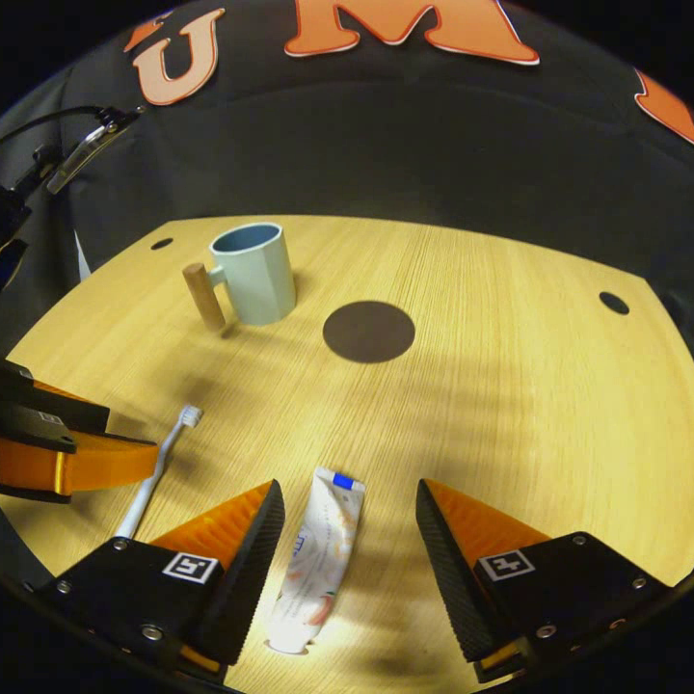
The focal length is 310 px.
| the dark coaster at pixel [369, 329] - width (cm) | 9.1 |
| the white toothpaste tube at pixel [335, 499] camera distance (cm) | 17.3 |
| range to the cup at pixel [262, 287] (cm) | 29.2 |
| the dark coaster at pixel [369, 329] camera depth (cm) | 30.8 |
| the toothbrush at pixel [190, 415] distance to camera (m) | 0.237 |
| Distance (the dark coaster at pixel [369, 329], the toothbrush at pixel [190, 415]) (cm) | 19.5 |
